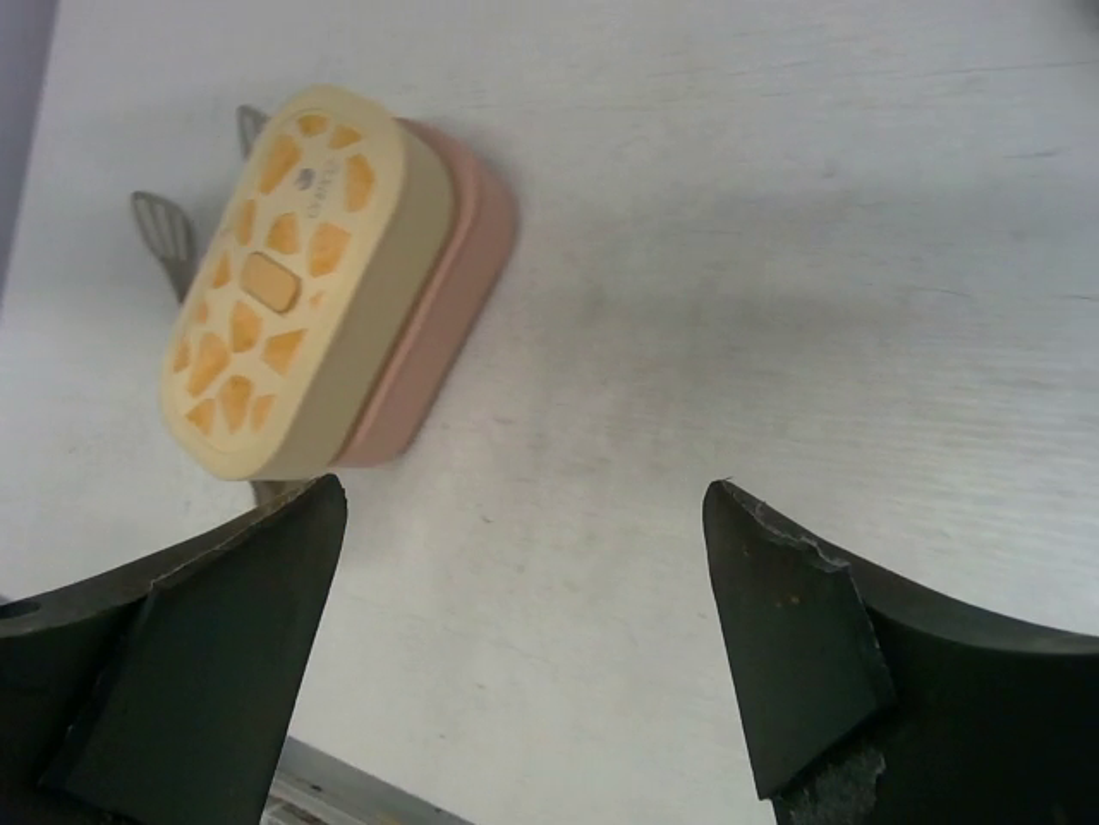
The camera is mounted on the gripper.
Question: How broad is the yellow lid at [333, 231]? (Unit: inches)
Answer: 4.2 in

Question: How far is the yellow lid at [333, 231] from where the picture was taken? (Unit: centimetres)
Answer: 29.7 cm

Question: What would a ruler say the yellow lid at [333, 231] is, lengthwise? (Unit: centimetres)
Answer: 18.3 cm

